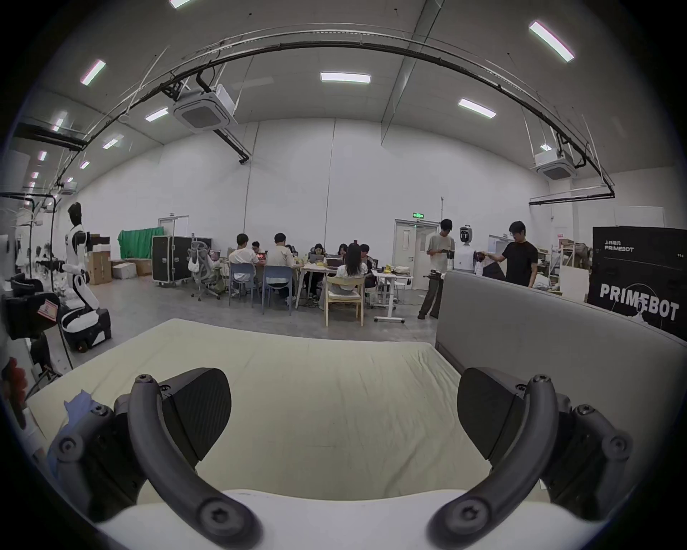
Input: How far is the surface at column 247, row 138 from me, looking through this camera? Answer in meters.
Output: 5.476 meters
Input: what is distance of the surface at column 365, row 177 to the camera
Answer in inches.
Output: 228.4 inches
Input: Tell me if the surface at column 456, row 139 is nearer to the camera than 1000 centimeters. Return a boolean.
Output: True
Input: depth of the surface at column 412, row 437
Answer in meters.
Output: 0.521 meters
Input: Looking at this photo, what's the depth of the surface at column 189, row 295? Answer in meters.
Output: 3.689 meters
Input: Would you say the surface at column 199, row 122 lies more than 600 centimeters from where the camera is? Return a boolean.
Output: False
